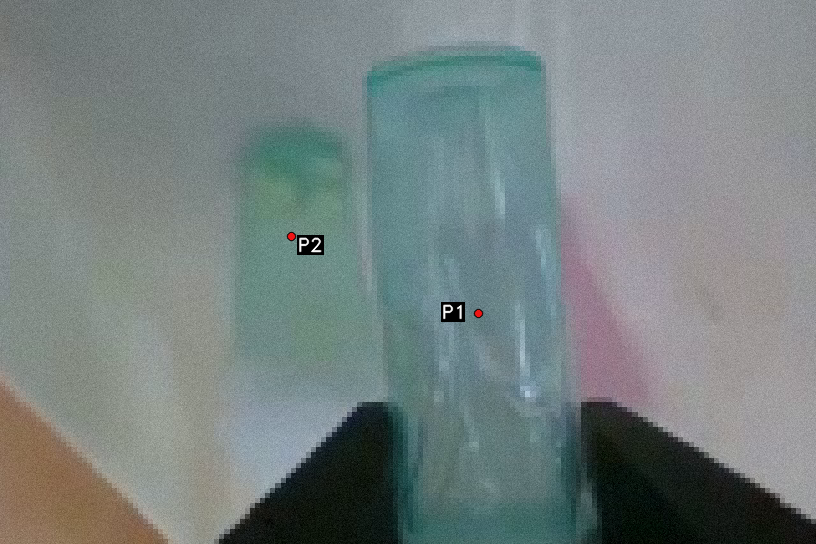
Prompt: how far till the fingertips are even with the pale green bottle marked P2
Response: roughly 3.1 inches

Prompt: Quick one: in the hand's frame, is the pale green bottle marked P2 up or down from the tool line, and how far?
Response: 0.3 inches up

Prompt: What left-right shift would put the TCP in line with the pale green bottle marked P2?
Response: 1.5 inches to the left

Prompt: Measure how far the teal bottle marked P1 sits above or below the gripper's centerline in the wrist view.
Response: 0.8 inches up

